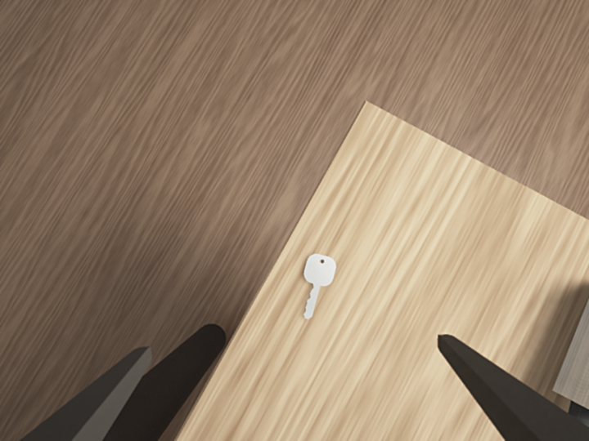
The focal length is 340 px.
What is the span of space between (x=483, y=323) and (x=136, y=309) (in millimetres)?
975

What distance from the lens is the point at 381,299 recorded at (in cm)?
30.6

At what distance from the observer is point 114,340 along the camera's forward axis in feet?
3.319

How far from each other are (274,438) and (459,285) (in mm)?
210

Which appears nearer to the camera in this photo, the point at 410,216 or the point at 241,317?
the point at 410,216

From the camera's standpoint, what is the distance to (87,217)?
1.046m

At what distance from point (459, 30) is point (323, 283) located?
1.182 m

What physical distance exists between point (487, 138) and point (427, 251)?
96.4 cm

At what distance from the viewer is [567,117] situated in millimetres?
1100

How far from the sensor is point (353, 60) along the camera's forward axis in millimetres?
1108

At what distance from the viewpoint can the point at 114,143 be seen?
1070mm

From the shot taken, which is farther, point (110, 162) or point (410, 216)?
point (110, 162)

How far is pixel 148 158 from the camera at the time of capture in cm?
106.7

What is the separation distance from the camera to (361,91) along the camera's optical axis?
109.8cm

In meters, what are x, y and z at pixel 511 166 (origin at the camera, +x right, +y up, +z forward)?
(0.684, 0.171, 1.081)

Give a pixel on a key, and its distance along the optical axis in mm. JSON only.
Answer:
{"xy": [317, 278], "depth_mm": 304}

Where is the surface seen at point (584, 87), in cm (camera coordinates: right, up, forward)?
(93.8, 43.0, 111.0)

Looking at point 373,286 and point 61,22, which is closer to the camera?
point 373,286
